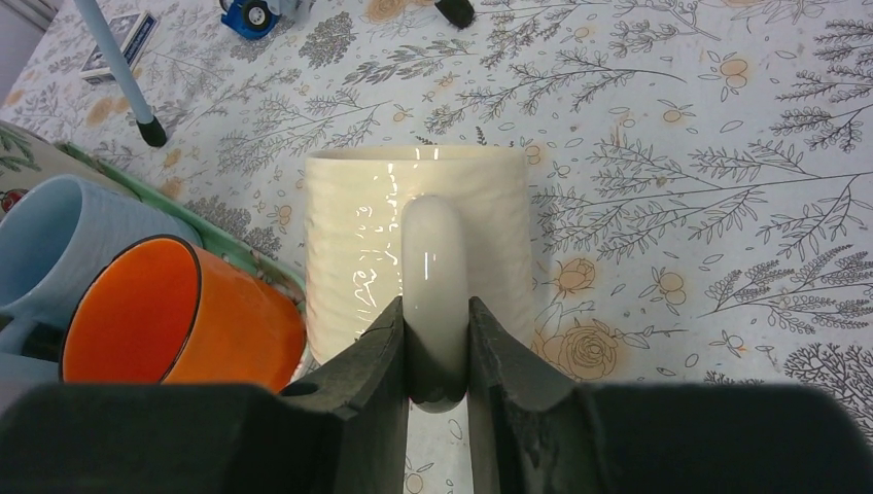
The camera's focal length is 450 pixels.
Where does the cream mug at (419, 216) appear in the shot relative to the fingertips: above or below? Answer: In the shot, the cream mug at (419, 216) is above the fingertips.
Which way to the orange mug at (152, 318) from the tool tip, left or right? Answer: Left, as far as I can tell.
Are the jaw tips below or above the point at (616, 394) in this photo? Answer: In the photo, the jaw tips are above the point at (616, 394).
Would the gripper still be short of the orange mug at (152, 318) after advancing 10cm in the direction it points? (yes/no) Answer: No
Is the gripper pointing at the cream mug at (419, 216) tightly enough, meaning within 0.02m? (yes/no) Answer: No
